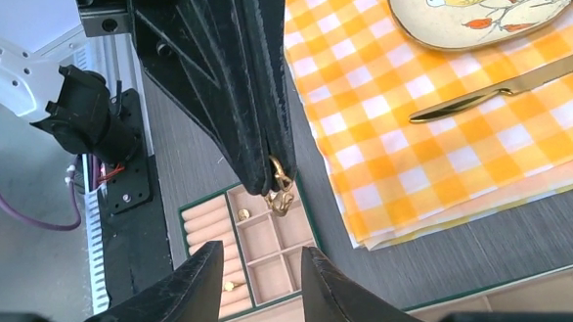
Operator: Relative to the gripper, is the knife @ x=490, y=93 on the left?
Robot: no
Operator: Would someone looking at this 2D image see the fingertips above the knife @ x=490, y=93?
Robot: No.
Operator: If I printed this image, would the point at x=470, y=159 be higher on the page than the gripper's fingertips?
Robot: Yes.
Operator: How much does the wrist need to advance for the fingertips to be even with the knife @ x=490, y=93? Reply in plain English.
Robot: 26.9 cm along the approach axis.
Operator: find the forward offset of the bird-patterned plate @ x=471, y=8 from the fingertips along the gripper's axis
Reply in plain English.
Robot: It's 36.8 cm.
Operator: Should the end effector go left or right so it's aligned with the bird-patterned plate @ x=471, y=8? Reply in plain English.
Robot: Right.
